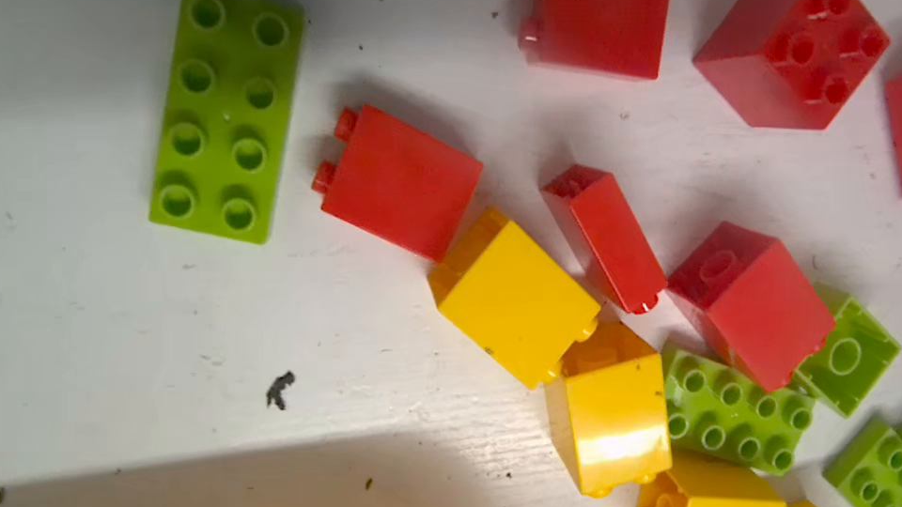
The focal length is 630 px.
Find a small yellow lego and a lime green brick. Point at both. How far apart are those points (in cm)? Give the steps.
Small yellow lego: at (505, 293), depth ≈ 18.3 cm
Lime green brick: at (230, 93), depth ≈ 17.5 cm
Offset across the image ≈ 9.2 cm
Depth offset = 18.3 − 17.5 = 0.8 cm
Distance = √(offset across the image² + depth offset²) = √(9.2² + 0.8²) = 9.2 cm
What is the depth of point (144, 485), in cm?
19.8
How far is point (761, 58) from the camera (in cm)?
18.1
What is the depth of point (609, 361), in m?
0.203
